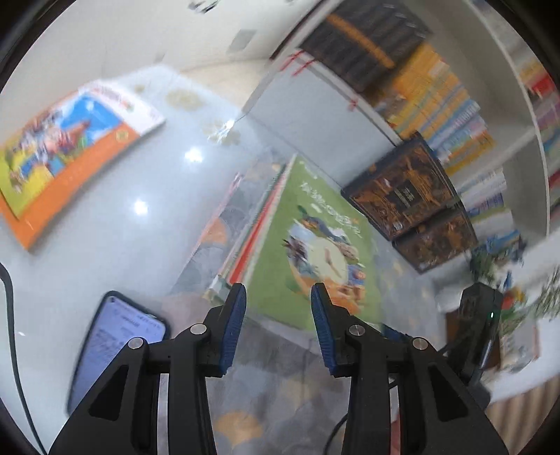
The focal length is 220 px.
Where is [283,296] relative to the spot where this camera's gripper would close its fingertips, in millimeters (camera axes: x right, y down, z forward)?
(5, 19, 47)

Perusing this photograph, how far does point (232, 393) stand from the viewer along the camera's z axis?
0.170 meters

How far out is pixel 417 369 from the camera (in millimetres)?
50

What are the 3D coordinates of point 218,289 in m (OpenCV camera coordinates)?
(-0.059, 0.057, 0.205)

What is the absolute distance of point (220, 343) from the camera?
0.071 meters

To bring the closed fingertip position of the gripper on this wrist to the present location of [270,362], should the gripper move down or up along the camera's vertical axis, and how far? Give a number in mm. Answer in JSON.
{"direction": "down", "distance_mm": 111}

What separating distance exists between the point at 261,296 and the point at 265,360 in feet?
0.329

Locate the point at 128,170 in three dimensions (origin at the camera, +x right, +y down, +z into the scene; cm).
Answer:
(-19.0, -8.0, 21.8)

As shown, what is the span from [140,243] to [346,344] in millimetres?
212

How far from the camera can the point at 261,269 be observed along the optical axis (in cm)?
17.8

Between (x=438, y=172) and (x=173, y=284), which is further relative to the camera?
(x=438, y=172)

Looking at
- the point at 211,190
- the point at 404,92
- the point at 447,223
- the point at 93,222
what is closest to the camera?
the point at 93,222

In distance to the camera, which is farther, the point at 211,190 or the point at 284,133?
the point at 284,133

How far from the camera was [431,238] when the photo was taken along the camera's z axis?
1.556ft

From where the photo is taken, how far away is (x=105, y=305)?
143 millimetres

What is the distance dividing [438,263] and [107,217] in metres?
0.790

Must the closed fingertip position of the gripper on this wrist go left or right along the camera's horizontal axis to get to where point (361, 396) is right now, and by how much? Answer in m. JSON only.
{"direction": "right", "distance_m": 0.024}

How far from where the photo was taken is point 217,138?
33.6cm

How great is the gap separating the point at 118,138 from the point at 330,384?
444 millimetres

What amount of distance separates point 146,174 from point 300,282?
230mm

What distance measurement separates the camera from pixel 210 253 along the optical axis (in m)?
0.234

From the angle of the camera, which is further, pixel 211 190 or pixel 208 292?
pixel 211 190

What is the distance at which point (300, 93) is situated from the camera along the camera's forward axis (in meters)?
0.361

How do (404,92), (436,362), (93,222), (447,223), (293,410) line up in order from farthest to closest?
(447,223), (404,92), (293,410), (93,222), (436,362)

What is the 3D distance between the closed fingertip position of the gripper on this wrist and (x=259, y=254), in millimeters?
57

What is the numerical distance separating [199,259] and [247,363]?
0.125m

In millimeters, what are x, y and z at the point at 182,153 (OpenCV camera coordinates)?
(-139, -117, 281)
